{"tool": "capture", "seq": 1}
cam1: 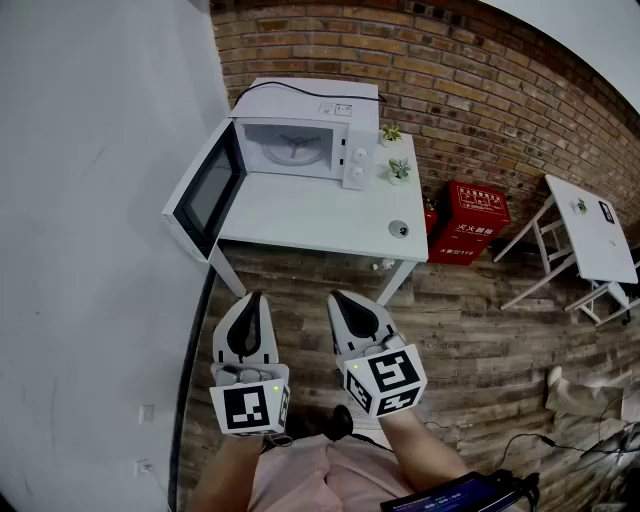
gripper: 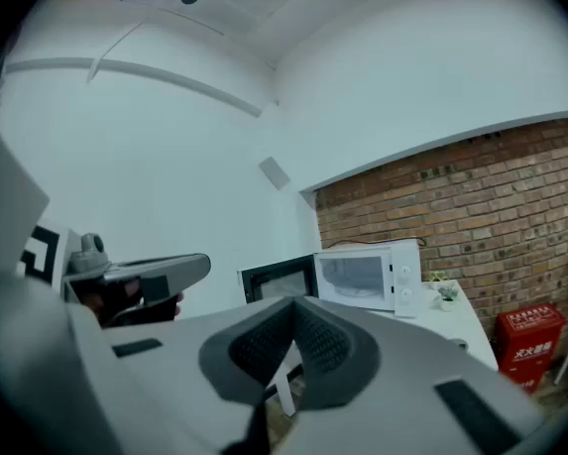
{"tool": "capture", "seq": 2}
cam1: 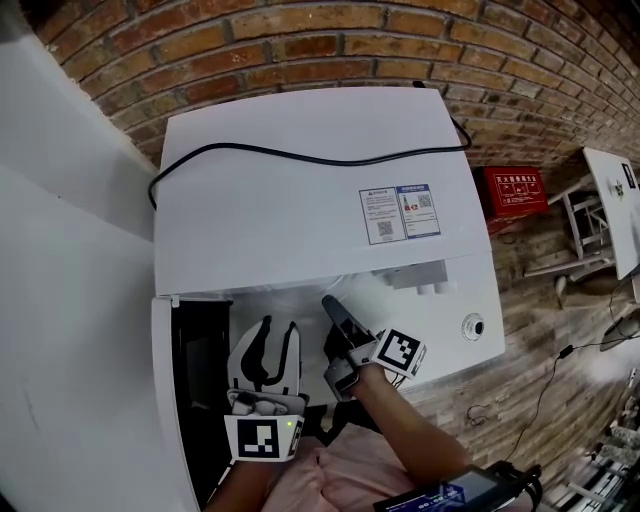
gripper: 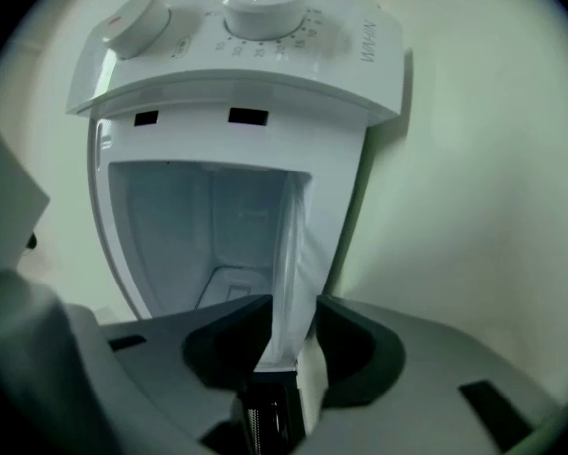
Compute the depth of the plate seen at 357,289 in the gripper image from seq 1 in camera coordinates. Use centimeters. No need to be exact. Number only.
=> 63
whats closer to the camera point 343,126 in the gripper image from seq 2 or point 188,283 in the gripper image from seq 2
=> point 343,126 in the gripper image from seq 2
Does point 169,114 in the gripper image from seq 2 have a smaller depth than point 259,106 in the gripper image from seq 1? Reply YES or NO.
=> YES
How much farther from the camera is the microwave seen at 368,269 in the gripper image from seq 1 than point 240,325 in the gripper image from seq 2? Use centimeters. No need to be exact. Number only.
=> 67
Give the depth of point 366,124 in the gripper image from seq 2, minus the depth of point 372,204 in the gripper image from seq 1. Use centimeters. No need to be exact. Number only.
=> -73
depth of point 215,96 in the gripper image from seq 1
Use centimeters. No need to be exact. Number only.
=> 85
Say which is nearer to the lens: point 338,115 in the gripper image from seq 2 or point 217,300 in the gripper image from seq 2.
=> point 338,115 in the gripper image from seq 2
